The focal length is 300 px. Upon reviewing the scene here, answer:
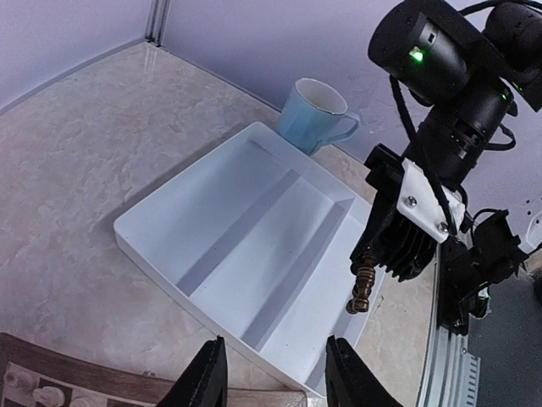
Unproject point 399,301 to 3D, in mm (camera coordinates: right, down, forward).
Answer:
(176, 135, 375)

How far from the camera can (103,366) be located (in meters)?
0.195

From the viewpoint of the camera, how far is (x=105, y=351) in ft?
0.721

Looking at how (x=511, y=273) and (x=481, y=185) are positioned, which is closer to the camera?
(x=511, y=273)

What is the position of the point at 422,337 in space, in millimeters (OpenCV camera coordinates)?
(208, 184, 352)

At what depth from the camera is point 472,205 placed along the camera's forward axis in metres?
0.566

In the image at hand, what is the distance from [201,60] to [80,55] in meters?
0.272

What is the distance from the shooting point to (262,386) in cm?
25.4

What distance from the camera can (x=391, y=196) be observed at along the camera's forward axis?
216 mm

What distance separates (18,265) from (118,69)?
0.384 meters

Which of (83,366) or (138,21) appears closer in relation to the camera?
(83,366)

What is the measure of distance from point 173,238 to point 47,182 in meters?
0.175

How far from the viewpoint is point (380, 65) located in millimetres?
183

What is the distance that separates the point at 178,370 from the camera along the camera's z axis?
9.27 inches

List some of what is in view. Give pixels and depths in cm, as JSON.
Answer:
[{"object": "white tray", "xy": [254, 246], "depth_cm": 34.5}, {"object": "blue mug", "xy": [315, 110], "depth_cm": 37.2}]

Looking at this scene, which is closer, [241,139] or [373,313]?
[373,313]

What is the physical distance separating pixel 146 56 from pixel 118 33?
98 mm

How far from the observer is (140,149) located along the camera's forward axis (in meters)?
0.370
